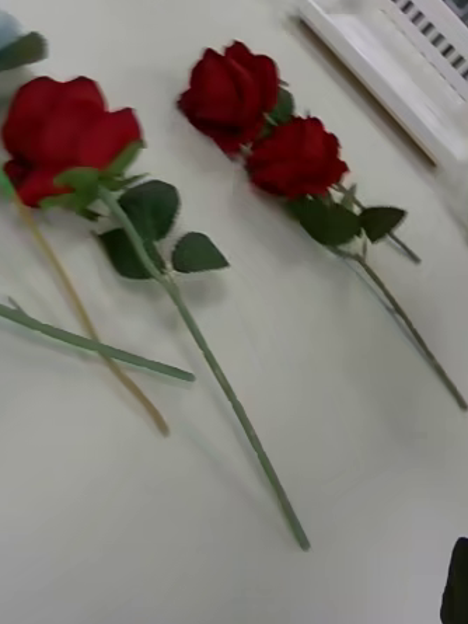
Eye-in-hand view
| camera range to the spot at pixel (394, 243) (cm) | 59.3 |
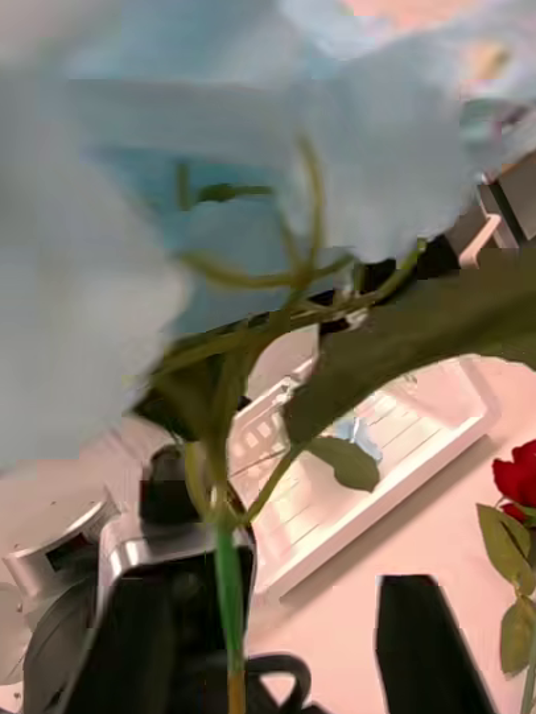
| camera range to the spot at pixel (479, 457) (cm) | 58.9 |
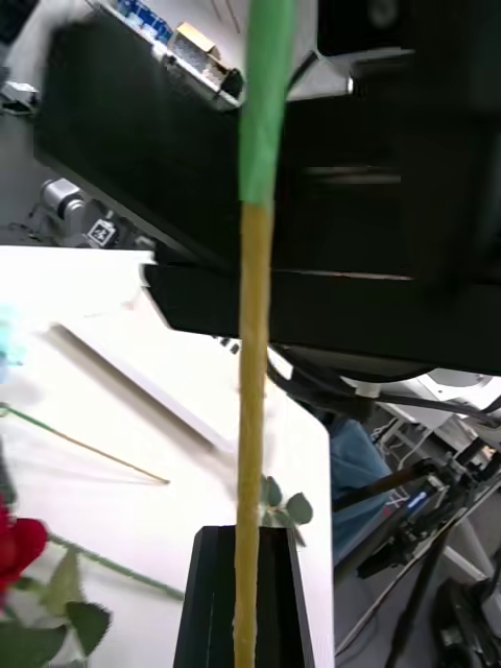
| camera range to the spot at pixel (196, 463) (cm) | 55.2 |
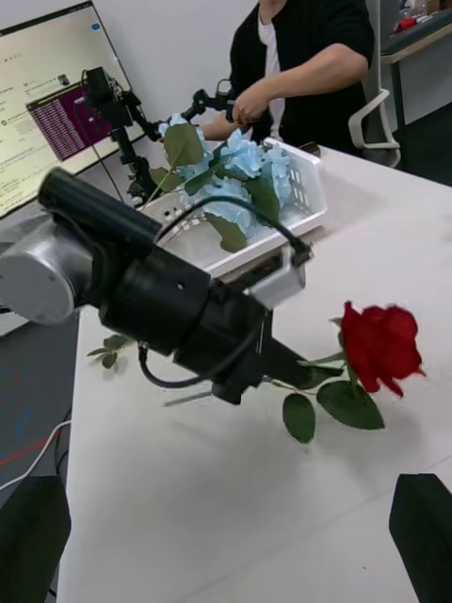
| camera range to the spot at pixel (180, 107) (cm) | 218.6 |
